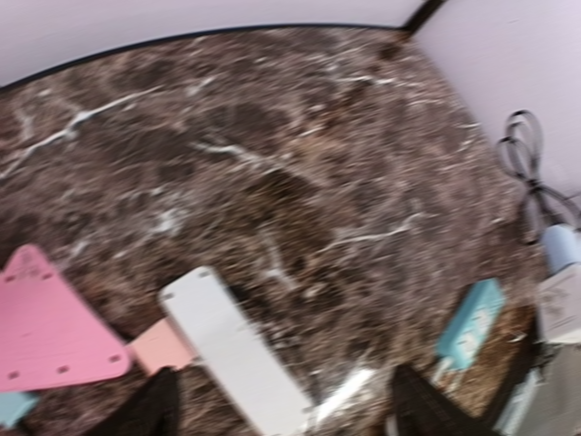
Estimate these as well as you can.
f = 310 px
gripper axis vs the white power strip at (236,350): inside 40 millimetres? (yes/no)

No.

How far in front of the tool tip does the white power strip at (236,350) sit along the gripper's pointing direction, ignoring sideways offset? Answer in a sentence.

The gripper's remaining advance to be level with the white power strip at (236,350) is 107 millimetres.

